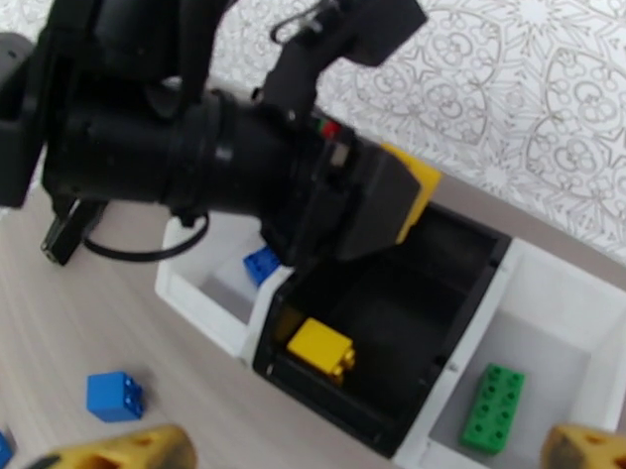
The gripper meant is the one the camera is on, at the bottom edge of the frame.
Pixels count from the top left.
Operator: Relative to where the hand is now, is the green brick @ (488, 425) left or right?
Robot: Right.
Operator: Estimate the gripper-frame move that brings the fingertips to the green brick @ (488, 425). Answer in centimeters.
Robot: Right: 7.9 centimeters, down: 14.8 centimeters, forward: 12.2 centimeters.
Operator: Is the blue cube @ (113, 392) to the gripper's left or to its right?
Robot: Left.
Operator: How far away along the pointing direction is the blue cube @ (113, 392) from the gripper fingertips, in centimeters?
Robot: 12.2 centimeters.
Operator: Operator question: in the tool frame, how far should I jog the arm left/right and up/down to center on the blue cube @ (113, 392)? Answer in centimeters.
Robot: Left: 20.5 centimeters, down: 13.3 centimeters.
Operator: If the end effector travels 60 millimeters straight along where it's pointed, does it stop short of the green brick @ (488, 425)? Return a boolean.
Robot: True
